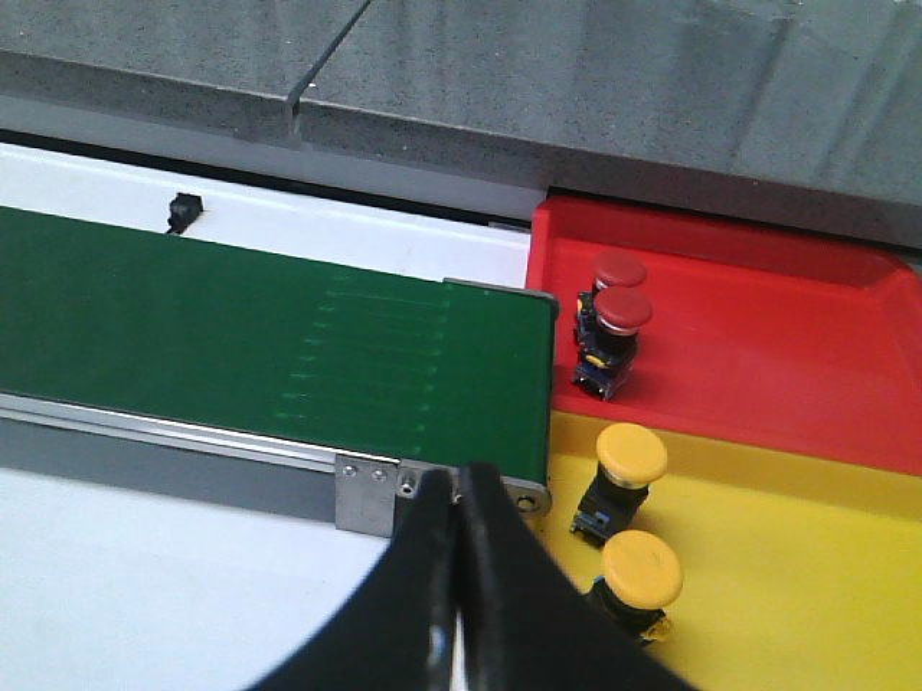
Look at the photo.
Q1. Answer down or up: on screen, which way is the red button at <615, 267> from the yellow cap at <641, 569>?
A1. up

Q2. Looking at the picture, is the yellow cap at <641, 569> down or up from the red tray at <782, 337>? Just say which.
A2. down

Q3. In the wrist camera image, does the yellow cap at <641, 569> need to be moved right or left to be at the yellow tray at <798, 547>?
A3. right

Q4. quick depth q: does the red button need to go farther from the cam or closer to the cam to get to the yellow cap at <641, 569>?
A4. closer

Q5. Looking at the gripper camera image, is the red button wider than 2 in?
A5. nope

